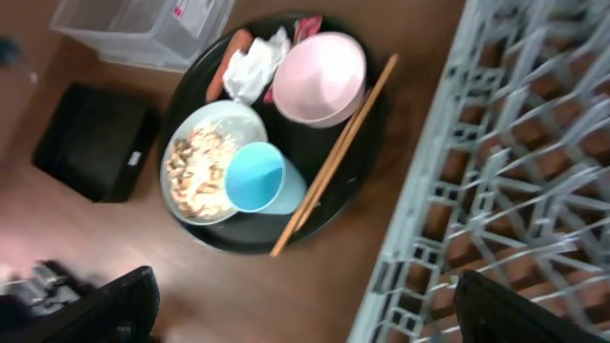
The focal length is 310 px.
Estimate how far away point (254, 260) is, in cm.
40.6
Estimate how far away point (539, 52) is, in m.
0.318
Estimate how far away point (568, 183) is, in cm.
23.9
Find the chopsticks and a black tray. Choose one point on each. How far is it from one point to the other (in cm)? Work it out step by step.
Chopsticks: at (339, 151), depth ≈ 38.3 cm
Black tray: at (95, 138), depth ≈ 61.8 cm
Offset across the image ≈ 46.4 cm
Depth offset = 61.8 - 38.3 = 23.5 cm
Straight-line distance = sqrt(offset across the image^2 + depth offset^2) = sqrt(46.4^2 + 23.5^2) = 52.0 cm
